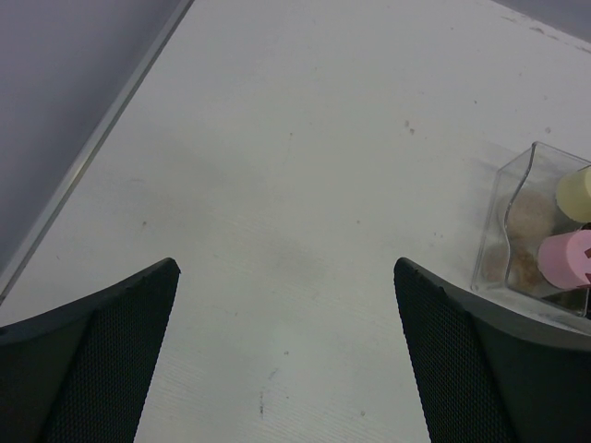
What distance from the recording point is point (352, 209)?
15.46 inches

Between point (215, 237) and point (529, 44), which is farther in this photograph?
point (529, 44)

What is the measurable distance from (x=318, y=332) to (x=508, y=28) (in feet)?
1.546

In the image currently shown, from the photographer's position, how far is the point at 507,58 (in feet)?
1.531

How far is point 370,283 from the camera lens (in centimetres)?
37.5

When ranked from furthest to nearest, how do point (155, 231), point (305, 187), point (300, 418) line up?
point (305, 187) > point (155, 231) > point (300, 418)

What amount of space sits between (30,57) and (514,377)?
1.412 feet

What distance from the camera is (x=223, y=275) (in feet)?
1.182

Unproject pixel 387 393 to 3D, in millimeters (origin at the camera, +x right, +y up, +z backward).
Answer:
(84, -166, -351)

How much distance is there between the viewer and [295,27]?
442mm

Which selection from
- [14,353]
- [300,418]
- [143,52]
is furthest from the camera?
[143,52]

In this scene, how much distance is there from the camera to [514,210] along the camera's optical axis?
0.393 metres

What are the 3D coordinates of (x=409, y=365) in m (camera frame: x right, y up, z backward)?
(0.109, -0.141, -0.360)

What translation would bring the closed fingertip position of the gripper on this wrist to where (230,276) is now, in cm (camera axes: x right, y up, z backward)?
(-6.3, -2.8, -21.3)

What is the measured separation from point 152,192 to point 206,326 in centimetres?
14.8

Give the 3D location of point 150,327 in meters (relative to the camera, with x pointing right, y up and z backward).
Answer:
(-0.052, -0.035, -0.123)

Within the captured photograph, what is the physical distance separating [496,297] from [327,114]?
275mm

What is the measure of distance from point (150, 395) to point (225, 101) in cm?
31.2

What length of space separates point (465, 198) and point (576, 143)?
177 mm

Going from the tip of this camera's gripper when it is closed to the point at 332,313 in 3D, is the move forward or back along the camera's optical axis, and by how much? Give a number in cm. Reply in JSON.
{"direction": "forward", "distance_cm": 21.5}

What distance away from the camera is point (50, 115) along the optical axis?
375 millimetres

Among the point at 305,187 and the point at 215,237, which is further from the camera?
the point at 305,187

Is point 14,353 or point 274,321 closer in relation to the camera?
point 14,353

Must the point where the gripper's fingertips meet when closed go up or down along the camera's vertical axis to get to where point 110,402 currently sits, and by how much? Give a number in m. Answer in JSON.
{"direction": "down", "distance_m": 0.024}

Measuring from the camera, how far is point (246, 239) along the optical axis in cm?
37.2

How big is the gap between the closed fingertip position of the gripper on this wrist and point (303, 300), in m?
0.222

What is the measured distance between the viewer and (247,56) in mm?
424
